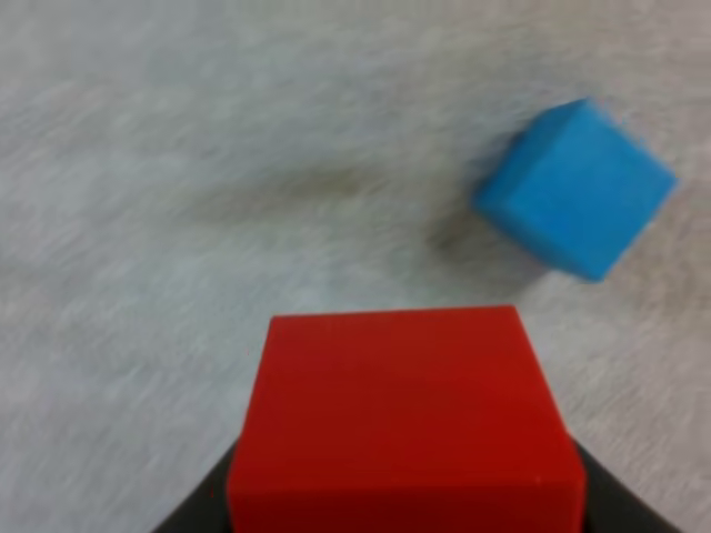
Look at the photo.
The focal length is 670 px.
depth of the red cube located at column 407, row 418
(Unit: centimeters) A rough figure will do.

9 cm.

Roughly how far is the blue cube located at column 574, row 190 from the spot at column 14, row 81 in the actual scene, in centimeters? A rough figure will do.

17 cm.

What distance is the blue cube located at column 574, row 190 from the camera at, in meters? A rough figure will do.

0.20 m.

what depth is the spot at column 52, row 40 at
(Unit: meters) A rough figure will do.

0.21 m.

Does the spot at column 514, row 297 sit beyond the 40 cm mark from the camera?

No.

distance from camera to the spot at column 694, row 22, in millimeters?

229 mm.

